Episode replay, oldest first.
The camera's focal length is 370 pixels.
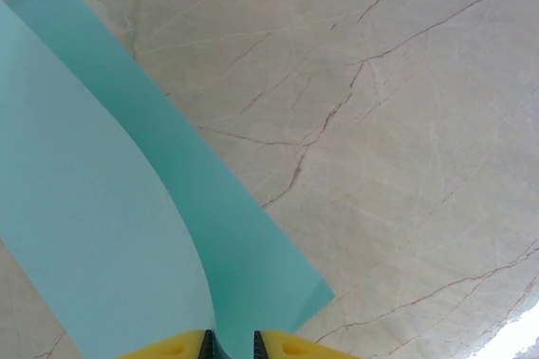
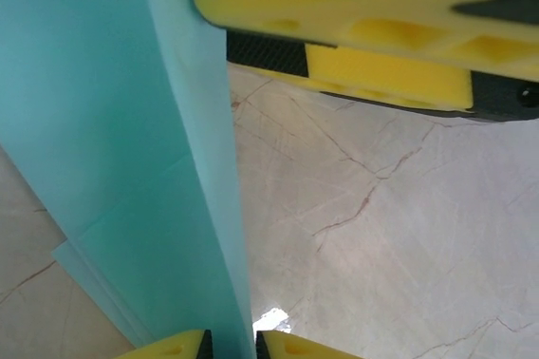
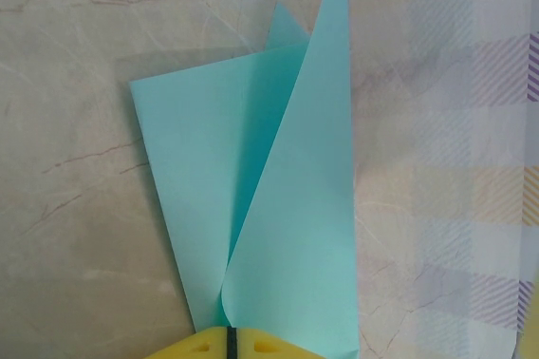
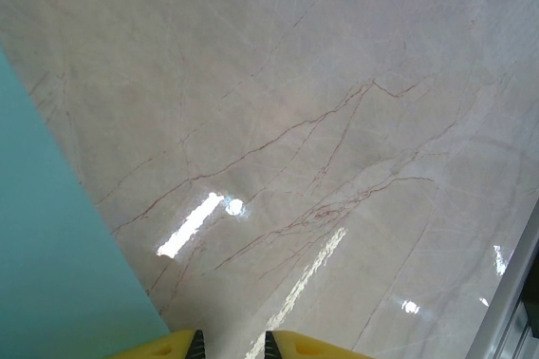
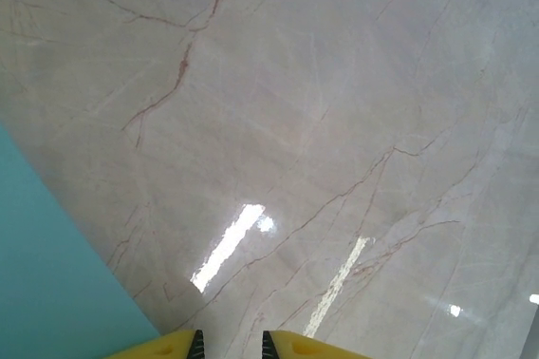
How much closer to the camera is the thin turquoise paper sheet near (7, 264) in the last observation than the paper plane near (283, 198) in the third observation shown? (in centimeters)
3.5cm

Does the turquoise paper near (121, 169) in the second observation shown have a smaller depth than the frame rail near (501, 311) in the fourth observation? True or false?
true

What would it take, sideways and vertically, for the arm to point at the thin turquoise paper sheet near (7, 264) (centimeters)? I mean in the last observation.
4.3cm left / 3.2cm up

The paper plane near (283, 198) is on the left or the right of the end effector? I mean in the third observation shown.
right

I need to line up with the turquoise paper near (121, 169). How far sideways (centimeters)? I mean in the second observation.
2.5cm left

